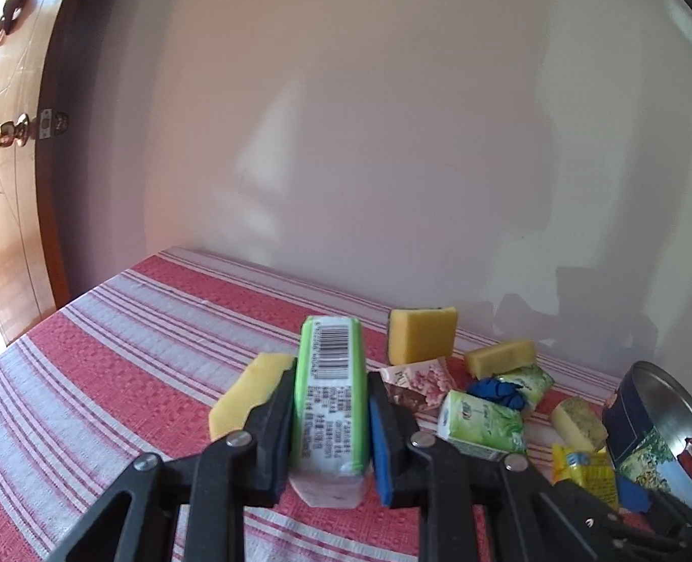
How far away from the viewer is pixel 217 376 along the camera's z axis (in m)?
0.224

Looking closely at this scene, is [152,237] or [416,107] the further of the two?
[152,237]

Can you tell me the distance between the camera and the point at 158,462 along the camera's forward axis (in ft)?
0.192

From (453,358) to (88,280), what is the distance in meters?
0.774

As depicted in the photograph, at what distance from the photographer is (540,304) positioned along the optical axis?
1.165 ft

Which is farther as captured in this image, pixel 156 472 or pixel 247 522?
pixel 247 522

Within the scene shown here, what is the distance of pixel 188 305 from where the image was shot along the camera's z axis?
0.977ft

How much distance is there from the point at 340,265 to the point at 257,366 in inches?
9.54

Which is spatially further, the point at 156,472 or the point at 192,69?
the point at 192,69

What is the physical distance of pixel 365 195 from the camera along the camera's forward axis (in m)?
0.362

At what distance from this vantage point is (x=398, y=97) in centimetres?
30.8

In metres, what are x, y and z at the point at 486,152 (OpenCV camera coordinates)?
(0.161, -0.148, 0.309)

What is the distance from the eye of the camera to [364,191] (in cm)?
36.0

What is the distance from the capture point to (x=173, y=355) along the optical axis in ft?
0.753

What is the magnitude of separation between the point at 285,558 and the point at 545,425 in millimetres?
267

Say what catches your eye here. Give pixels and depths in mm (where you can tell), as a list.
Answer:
- floral sachet [416,388]: 236 mm
- upright yellow sponge block [422,334]: 266 mm
- table [102,342]: 213 mm
- green tissue pack [484,426]: 195 mm
- printed tin [664,433]
- green tissue packet [332,400]: 90 mm

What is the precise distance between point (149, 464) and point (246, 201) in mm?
384

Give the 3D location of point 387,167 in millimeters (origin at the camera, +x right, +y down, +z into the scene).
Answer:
(49, -132, 343)
